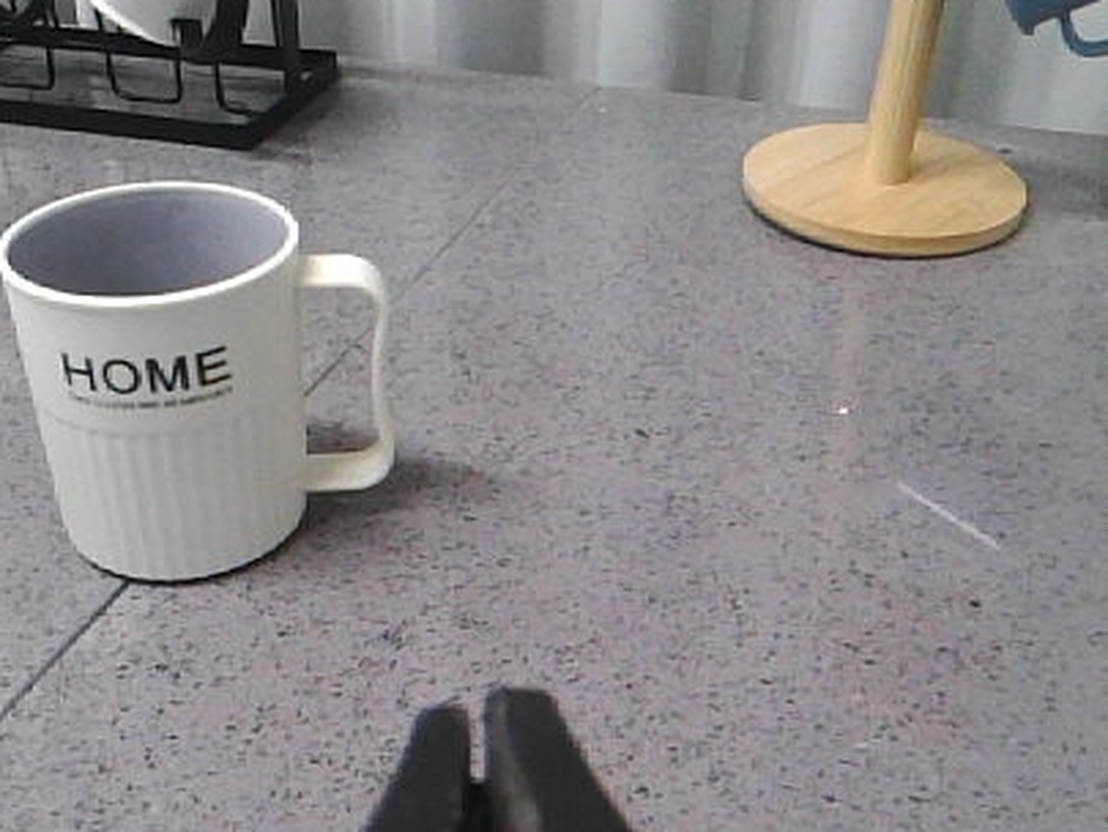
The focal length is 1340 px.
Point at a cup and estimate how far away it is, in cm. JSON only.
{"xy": [97, 258], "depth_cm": 40.8}
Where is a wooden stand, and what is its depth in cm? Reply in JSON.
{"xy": [887, 187], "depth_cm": 61.9}
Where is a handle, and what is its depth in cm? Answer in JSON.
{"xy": [357, 469], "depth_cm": 42.3}
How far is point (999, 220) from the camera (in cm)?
59.1
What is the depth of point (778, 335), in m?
0.528
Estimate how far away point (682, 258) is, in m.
0.587
